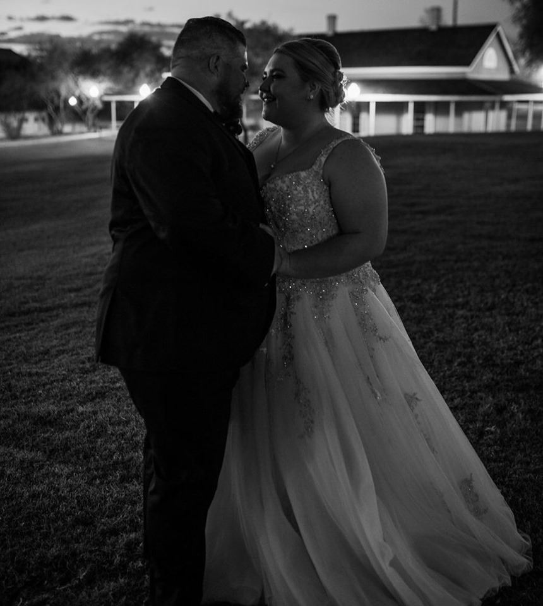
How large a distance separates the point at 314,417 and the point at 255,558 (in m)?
0.67

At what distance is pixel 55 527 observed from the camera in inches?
139

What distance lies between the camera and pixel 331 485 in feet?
9.43

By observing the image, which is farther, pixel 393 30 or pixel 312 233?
pixel 393 30

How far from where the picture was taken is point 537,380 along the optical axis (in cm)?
543

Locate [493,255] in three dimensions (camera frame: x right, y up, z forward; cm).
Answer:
(315, 67, 990)

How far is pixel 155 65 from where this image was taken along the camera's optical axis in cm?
5881

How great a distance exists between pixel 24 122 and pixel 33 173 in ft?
127

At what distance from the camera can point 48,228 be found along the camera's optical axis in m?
13.4

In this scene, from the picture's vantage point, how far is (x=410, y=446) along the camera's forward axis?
307 cm

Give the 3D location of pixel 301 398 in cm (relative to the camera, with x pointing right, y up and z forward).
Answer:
(13, -40, 296)

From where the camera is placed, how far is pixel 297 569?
289 cm

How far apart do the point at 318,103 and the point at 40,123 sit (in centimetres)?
6273

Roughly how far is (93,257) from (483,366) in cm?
659

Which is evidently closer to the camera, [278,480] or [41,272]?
[278,480]

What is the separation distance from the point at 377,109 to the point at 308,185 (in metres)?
42.1

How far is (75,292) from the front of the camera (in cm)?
845

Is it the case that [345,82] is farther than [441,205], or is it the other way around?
[441,205]

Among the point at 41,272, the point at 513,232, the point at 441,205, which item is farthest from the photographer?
the point at 441,205

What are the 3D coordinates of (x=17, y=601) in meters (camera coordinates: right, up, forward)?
(-1.09, -1.28, 3.00)

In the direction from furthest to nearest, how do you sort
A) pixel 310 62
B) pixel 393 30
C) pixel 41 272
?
pixel 393 30 > pixel 41 272 > pixel 310 62

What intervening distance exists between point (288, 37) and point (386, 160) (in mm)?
21672

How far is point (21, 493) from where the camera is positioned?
387 cm
